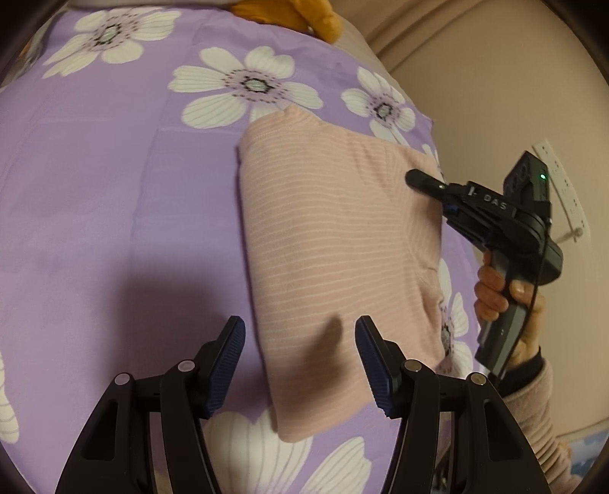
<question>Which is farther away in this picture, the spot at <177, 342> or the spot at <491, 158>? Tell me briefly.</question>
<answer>The spot at <491, 158>.</answer>
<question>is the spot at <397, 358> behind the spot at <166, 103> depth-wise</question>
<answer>nope</answer>
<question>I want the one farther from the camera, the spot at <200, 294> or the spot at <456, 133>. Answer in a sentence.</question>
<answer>The spot at <456, 133>, it's more distant.</answer>
